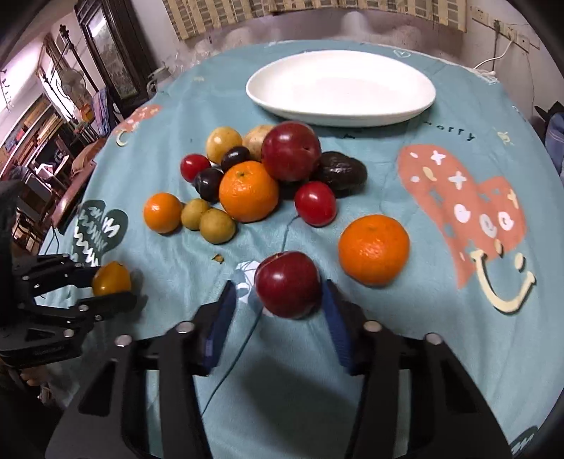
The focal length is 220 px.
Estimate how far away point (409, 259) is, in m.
0.126
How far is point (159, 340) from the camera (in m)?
0.071
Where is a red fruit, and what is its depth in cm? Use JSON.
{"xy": [290, 153], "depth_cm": 13.0}
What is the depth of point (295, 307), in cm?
11.1
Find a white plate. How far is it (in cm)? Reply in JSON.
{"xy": [324, 88], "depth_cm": 25.3}
